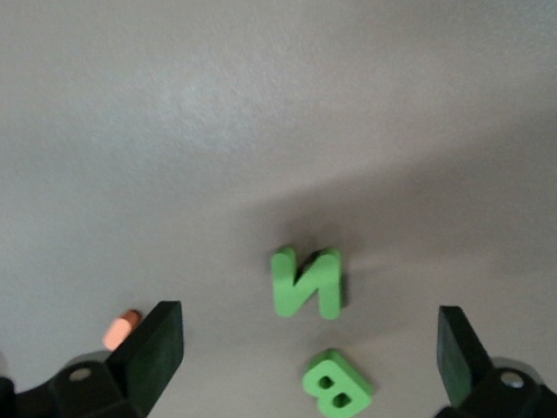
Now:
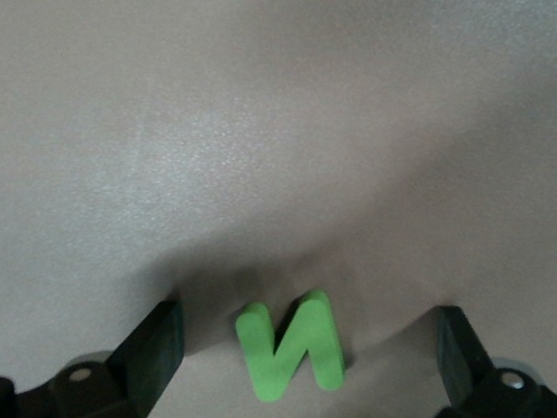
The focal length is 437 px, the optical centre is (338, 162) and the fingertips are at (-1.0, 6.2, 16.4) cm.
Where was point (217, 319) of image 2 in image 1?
[257, 251]
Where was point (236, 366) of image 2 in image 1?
[264, 287]
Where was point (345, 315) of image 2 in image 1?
[350, 271]
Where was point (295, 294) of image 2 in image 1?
[317, 247]
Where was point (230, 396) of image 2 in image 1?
[256, 307]
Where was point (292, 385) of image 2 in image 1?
[302, 310]
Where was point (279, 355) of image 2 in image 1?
[297, 287]
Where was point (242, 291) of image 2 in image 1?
[279, 235]
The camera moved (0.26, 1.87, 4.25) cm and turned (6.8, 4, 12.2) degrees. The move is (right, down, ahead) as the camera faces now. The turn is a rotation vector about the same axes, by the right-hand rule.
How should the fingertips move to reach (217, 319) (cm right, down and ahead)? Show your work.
Same point in image 1: (257, 251)
Lens distortion: small
With the camera's turn undone = (257, 251) rotated by (-6.8, -4, -12.2) degrees = (249, 327)
Parallax in x = 249 - 217 = 32 px
Pixels from centre = 249 - 338 = -89 px
Depth = (focal length * move right - pixels from centre * move ahead) / parallax = (437 * 0.26 - (-89) * 4.25) / 32 = (113.62 - (-378.25)) / 32 = 491.87 / 32 = 15.4 cm
Right of the camera = (x - centre x) * depth / focal length = (217 - 338) * 15.4 / 437 = -4.3 cm
Down from the camera = (y - centre y) * depth / focal length = (319 - 162) * 15.4 / 437 = 5.5 cm
Offset = (right, down, depth) - fingertips = (-4.3, 5.5, 15.4) - (-1.0, 6.2, 16.4) = (-3.3, -0.7, -1.0) cm
Would the fingertips close on that exact spot? maybe
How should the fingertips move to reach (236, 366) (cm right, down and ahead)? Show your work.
Same point in image 1: (264, 287)
Lens distortion: small
With the camera's turn undone = (264, 287) rotated by (-6.8, -4, -12.2) degrees = (264, 364)
Parallax in x = 264 - 236 = 28 px
Pixels from centre = 264 - 338 = -74 px
Depth = (focal length * move right - pixels from centre * move ahead) / parallax = (437 * 0.26 - (-74) * 4.25) / 28 = (113.62 - (-314.5)) / 28 = 428.12 / 28 = 15.3 cm
Right of the camera = (x - centre x) * depth / focal length = (236 - 338) * 15.3 / 437 = -3.6 cm
Down from the camera = (y - centre y) * depth / focal length = (366 - 162) * 15.3 / 437 = 7.1 cm
Offset = (right, down, depth) - fingertips = (-3.6, 7.1, 15.3) - (-1.0, 6.2, 16.4) = (-2.6, 0.9, -1.1) cm
Would the fingertips close on that exact spot? maybe
